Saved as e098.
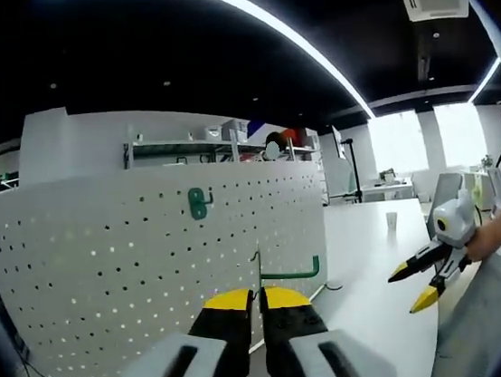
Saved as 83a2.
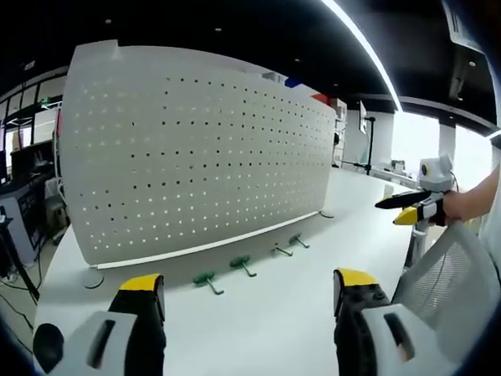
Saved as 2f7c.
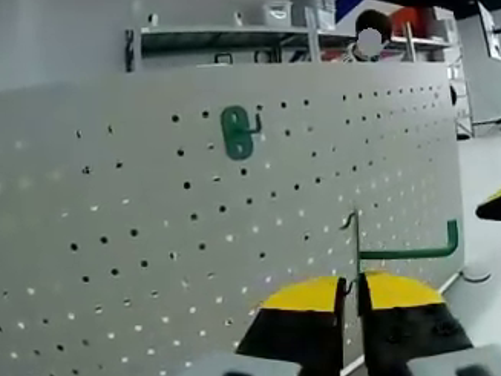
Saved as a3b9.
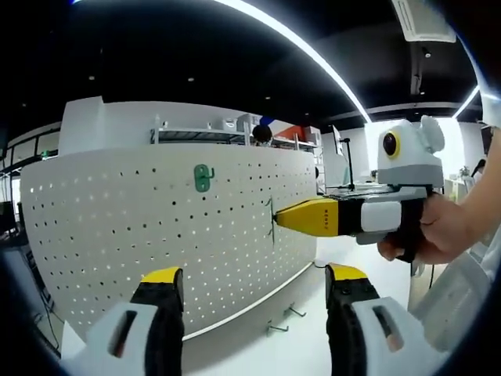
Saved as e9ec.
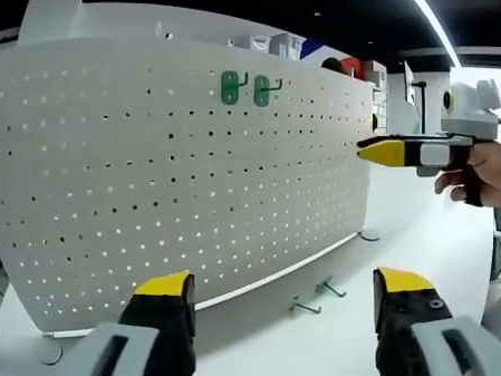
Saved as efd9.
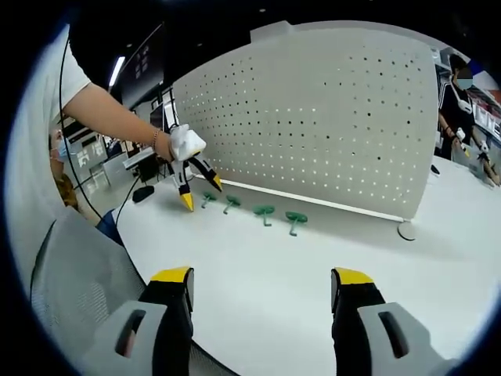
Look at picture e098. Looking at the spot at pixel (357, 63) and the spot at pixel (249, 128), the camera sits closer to the spot at pixel (357, 63).
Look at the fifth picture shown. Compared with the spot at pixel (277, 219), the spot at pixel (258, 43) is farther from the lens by 199.1 centimetres.
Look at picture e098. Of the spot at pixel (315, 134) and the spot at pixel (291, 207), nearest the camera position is the spot at pixel (291, 207).
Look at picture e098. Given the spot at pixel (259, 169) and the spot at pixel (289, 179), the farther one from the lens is the spot at pixel (289, 179).
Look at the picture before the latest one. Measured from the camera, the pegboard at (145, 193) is 25.8 centimetres away.
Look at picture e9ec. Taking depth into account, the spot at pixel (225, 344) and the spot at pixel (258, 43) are 281.3 centimetres apart.
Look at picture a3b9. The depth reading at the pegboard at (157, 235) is 21.1 centimetres.
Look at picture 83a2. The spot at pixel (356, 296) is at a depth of 6.6 centimetres.
